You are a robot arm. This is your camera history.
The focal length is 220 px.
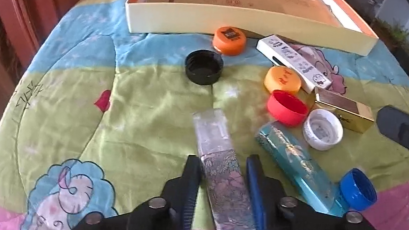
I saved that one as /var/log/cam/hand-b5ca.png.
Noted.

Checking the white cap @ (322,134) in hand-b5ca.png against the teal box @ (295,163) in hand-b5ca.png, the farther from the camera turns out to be the white cap.
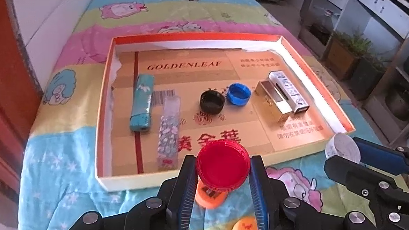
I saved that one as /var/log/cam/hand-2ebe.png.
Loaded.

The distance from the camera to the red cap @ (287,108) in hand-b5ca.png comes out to fifteen centimetres.
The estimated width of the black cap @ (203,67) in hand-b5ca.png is three centimetres.
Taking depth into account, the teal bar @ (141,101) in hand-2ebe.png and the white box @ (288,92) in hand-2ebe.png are twenty centimetres apart.
